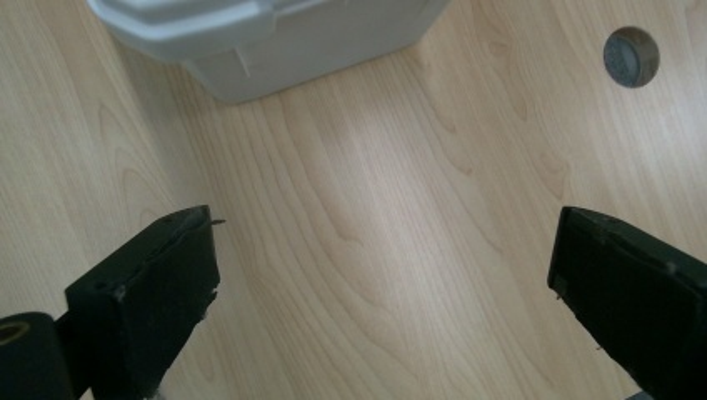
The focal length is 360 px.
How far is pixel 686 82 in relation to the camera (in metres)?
0.293

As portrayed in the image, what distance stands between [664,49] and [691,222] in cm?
14.2

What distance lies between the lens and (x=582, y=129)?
282mm

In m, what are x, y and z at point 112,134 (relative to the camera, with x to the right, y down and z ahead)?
(-0.161, -0.044, 0.241)

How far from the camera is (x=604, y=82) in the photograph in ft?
0.934

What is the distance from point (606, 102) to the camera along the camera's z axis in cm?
28.5

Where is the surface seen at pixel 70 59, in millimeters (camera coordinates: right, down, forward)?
(-187, -93, 238)

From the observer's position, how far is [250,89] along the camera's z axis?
0.224 m

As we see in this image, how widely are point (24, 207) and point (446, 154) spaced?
0.288 meters

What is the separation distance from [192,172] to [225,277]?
0.076 m

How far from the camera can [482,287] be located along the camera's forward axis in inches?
10.69

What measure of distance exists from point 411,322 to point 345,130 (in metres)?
0.147

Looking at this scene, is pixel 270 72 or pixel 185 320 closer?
pixel 185 320

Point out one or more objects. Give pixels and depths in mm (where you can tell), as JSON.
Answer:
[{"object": "box", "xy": [275, 25]}, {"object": "disc", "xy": [631, 55], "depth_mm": 292}]

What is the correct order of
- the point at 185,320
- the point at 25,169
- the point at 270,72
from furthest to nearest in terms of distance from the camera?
the point at 25,169 > the point at 270,72 > the point at 185,320

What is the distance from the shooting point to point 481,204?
0.272m

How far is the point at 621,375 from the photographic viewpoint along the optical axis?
28.5cm

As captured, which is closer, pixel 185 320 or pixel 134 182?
pixel 185 320
